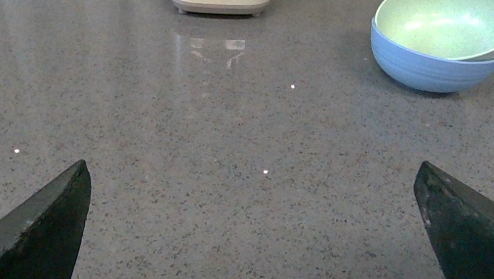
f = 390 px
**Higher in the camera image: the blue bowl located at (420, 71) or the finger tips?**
the blue bowl located at (420, 71)

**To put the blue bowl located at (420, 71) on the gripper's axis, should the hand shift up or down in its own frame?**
down

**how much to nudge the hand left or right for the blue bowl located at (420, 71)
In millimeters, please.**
196 millimeters right

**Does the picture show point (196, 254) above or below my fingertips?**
below

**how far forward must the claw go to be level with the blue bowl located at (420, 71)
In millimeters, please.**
roughly 263 millimeters

